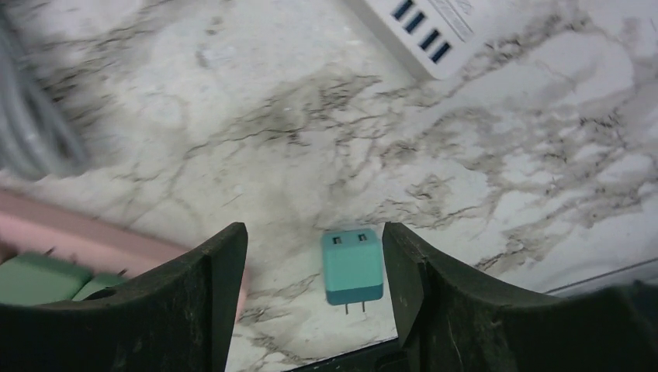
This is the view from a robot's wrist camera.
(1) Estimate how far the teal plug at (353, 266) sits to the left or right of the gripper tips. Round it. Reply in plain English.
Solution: The side-to-side move that centers the gripper on the teal plug at (353, 266) is 2 centimeters to the right.
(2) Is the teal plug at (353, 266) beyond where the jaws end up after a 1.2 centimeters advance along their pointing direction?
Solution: Yes
